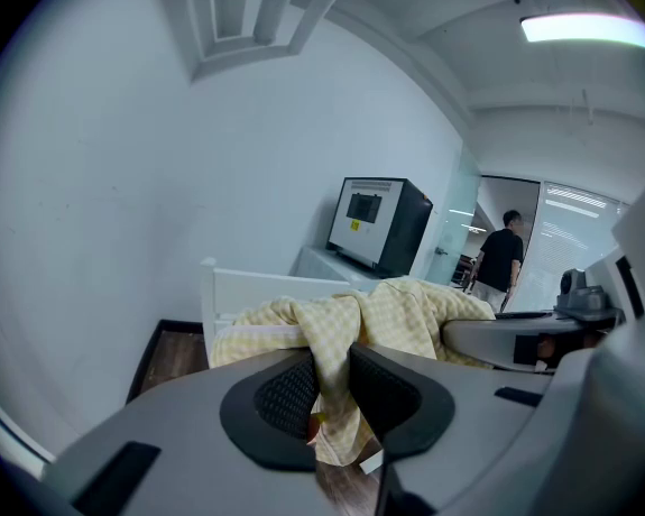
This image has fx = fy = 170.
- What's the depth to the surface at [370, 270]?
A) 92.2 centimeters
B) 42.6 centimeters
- A
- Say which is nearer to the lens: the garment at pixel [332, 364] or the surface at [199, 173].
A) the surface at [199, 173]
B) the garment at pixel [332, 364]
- B
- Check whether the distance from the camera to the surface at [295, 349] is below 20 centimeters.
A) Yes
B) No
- A
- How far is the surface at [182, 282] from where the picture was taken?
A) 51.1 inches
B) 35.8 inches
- B
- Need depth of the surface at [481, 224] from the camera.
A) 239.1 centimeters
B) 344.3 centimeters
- A
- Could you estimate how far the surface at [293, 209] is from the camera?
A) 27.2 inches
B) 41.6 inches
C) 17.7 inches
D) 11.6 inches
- B
